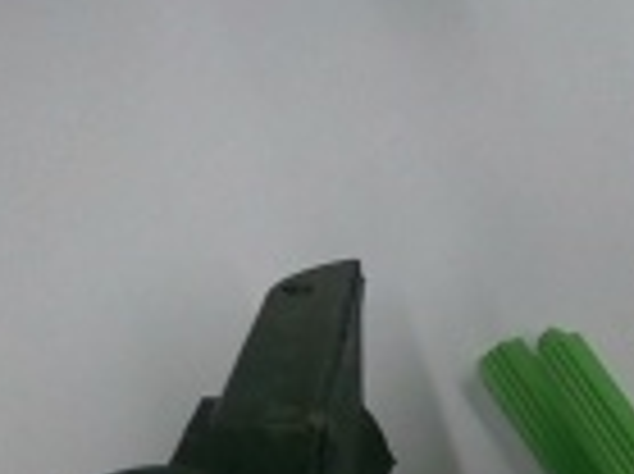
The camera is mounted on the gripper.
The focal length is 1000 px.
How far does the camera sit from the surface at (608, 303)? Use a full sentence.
Measured from the camera, the surface at (608, 303) is 5.1 in away.
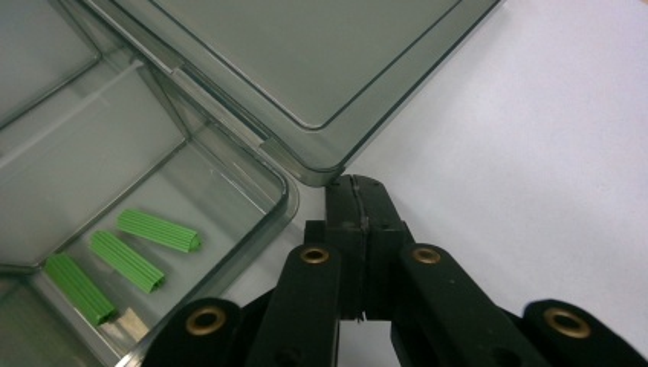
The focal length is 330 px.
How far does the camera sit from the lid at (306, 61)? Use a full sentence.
Measured from the camera, the lid at (306, 61) is 5.1 in away.
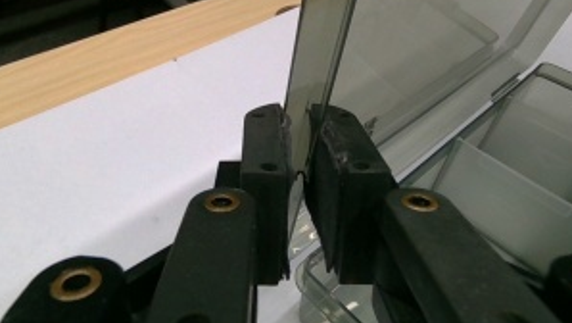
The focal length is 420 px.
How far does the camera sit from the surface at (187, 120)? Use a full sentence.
Measured from the camera, the surface at (187, 120) is 9.6 in away.
